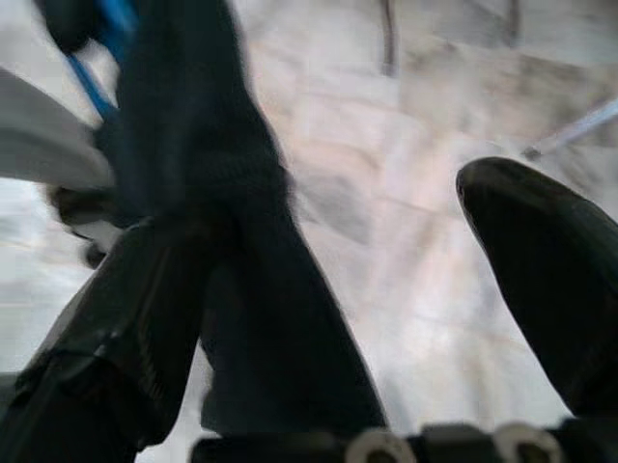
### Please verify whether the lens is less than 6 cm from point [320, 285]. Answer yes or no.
No

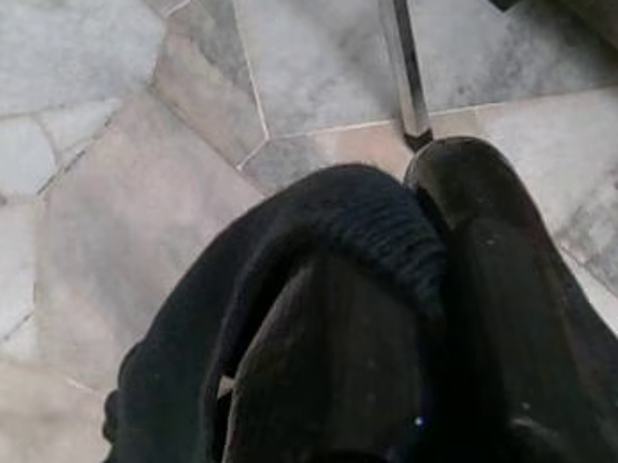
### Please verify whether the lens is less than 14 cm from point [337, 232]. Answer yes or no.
Yes

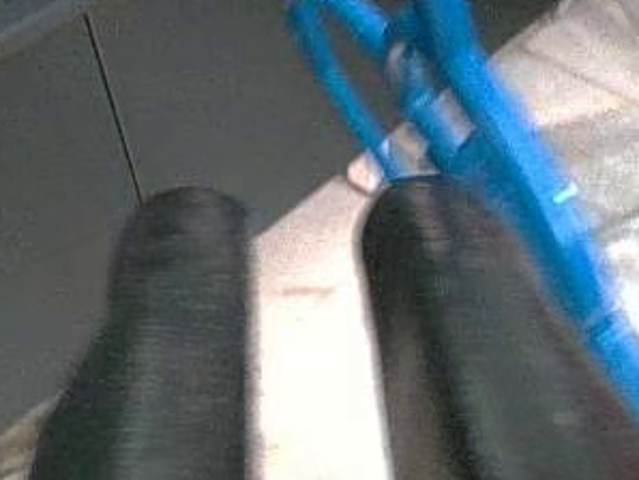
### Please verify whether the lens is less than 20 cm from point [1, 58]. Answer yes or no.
No

